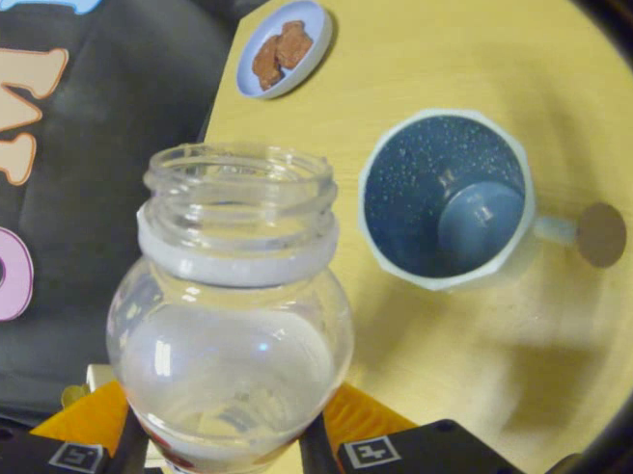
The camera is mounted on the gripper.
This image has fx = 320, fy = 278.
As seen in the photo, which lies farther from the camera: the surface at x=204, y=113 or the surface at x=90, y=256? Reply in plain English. The surface at x=204, y=113, I'd say.
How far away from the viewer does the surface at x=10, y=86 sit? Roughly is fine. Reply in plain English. Looks like 13 in.
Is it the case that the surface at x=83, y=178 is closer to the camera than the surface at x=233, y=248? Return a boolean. false
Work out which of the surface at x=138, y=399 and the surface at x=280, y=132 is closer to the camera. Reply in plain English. It looks like the surface at x=138, y=399 is nearer.
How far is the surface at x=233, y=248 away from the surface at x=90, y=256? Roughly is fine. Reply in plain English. The distance is about 26 in.
